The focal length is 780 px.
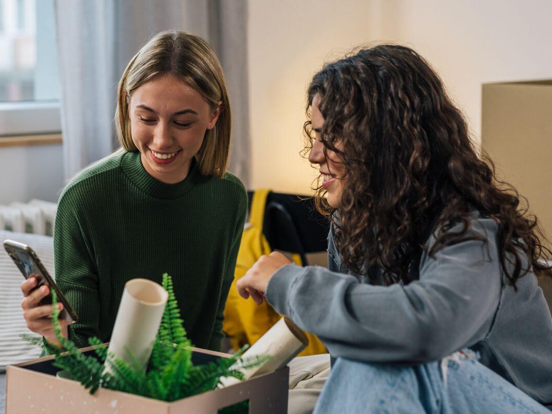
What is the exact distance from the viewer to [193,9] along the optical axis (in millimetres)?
2617

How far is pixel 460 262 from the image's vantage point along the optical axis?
933 mm

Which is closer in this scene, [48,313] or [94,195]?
[48,313]

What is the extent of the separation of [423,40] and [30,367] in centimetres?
243

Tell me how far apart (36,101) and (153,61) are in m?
1.39

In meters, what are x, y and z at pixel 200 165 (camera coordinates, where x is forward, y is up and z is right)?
(1.51, 0.08, -0.15)

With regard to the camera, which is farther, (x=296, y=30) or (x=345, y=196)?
(x=296, y=30)

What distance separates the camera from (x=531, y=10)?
8.87 ft

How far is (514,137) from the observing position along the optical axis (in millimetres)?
2083

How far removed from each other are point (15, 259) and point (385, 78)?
0.61 metres

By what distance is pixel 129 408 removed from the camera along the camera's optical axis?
0.88m

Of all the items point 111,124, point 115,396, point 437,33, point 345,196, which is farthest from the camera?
point 437,33

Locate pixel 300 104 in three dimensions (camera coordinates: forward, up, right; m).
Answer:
(3.09, 0.40, 0.10)

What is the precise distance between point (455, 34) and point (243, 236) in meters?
1.15

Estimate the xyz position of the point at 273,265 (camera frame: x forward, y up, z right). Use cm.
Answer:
(102, -8, 0)

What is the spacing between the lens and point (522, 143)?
81.4 inches

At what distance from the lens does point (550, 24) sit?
265cm

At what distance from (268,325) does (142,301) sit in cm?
151

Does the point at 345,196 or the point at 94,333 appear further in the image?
the point at 94,333

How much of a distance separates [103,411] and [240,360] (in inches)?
7.3

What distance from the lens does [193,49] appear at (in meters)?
1.41

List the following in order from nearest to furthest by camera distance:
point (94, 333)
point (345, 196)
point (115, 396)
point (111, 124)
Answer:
1. point (115, 396)
2. point (345, 196)
3. point (94, 333)
4. point (111, 124)

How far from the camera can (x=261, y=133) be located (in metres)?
3.04
